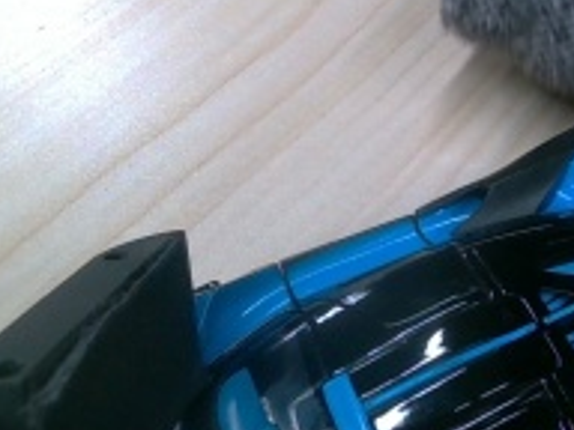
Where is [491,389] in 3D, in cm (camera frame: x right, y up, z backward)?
(2.7, -2.3, -8.3)

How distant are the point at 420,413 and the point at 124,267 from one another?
0.137ft

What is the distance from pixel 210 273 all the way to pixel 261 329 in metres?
0.036

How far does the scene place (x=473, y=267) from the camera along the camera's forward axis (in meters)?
0.094

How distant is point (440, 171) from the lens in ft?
0.470

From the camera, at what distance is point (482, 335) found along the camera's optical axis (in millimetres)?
86

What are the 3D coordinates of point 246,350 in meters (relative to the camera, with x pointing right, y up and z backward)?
(-0.006, -0.021, -0.103)

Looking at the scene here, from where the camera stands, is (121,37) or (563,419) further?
(121,37)

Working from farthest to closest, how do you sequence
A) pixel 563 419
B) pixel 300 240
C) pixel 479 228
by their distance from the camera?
pixel 300 240 → pixel 479 228 → pixel 563 419

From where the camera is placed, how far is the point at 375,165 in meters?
0.146

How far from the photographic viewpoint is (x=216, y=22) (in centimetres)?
17.5

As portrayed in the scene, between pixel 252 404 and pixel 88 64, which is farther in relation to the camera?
pixel 88 64

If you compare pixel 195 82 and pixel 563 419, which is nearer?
pixel 563 419

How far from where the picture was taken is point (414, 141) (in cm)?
14.8

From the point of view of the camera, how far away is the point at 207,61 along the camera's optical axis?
0.169 meters

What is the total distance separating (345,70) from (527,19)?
0.048m

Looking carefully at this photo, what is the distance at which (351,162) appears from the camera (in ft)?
0.484

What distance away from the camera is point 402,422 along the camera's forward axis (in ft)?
0.272

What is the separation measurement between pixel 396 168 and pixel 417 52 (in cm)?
3.6

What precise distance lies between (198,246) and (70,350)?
7.1cm

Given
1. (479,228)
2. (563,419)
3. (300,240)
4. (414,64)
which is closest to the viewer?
(563,419)

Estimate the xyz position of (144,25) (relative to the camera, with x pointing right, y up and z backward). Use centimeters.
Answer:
(-3.5, 4.9, -17.8)
